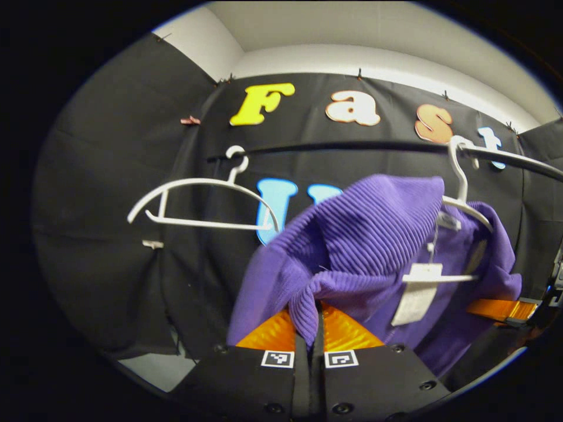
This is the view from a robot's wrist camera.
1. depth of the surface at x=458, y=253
15.3 centimeters.
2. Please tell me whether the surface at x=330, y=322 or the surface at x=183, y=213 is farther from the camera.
The surface at x=183, y=213.
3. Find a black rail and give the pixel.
x=380, y=146
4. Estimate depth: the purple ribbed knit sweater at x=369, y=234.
12.0 centimeters.
